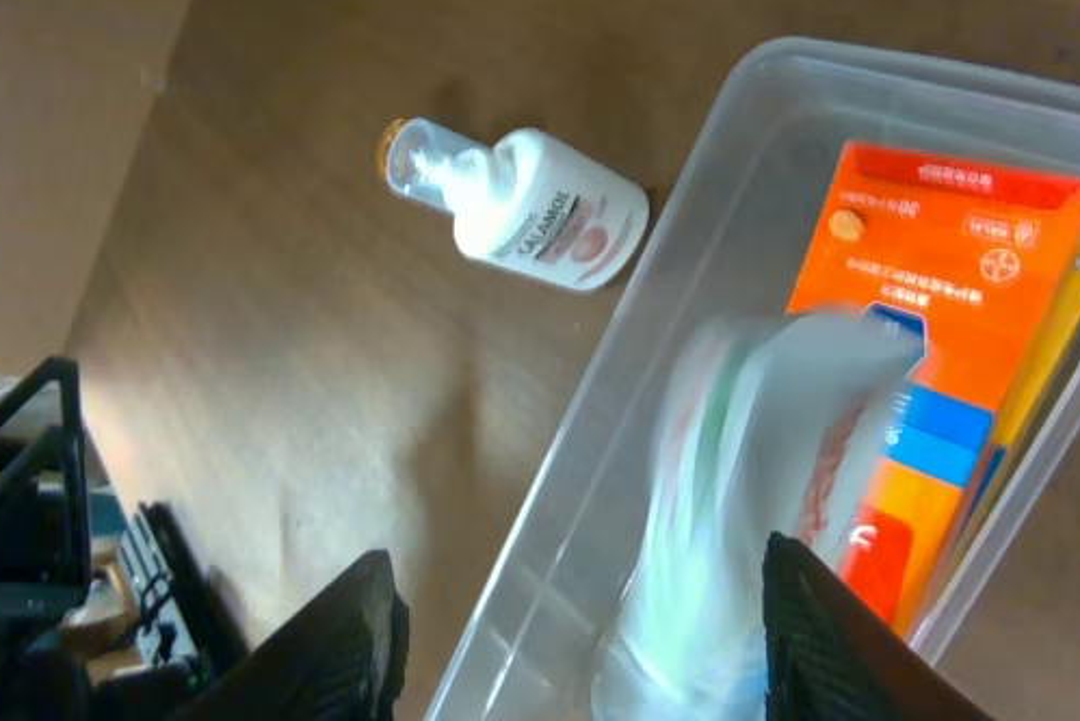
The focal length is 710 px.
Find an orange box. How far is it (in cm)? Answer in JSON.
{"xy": [949, 232], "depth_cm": 20.2}
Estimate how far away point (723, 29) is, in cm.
36.2
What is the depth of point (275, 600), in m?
0.526
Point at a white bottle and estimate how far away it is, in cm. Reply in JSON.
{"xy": [548, 213], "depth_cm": 30.9}
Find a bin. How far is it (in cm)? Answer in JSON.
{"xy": [812, 94], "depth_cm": 23.6}
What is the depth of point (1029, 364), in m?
0.191
